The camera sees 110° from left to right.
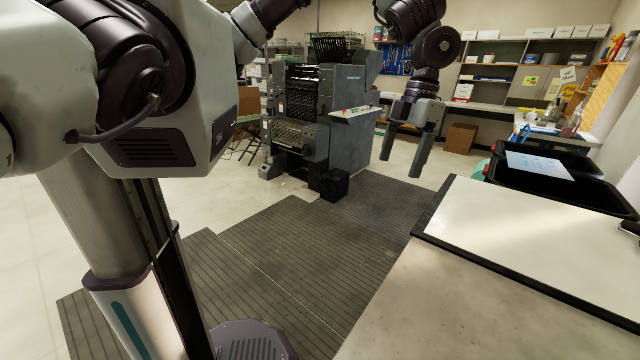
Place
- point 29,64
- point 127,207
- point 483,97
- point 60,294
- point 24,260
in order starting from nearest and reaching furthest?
point 29,64 < point 127,207 < point 60,294 < point 24,260 < point 483,97

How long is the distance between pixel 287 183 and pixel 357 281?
1550mm

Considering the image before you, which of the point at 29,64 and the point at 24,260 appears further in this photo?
the point at 24,260

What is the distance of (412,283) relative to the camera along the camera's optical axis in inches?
23.05

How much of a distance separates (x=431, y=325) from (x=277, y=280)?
4.040 ft

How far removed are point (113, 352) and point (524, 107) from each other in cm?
518.9

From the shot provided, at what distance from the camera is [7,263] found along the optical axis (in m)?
1.576

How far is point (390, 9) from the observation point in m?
0.401

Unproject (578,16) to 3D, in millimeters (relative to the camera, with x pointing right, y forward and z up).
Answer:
(3575, 3127, 2261)

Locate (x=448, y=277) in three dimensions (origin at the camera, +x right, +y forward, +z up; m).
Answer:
(0.345, 0.607, -0.262)

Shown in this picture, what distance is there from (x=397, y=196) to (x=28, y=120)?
271.7 cm

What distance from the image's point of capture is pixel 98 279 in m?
0.450

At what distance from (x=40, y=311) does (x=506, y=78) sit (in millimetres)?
5571

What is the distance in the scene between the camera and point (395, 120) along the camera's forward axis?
0.499 meters

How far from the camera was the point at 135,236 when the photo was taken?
45.5 cm

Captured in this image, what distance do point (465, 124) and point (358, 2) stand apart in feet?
11.121

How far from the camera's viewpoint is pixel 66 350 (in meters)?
1.130

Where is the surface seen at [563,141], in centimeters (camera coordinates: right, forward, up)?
(219.6, 203.9, 34.7)

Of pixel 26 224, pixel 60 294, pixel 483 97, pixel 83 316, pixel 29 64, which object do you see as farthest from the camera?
pixel 483 97

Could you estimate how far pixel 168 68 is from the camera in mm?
235

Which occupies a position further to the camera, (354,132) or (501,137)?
(501,137)

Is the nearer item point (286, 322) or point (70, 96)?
point (70, 96)

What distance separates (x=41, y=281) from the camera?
4.802 ft
